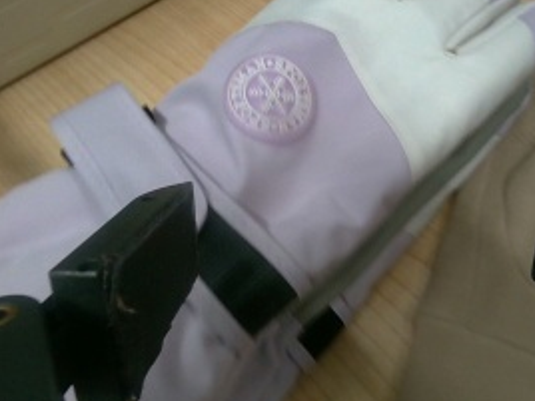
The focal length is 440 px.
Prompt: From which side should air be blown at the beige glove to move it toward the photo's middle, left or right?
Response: right

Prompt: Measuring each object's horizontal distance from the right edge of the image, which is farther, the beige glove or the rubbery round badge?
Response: the rubbery round badge

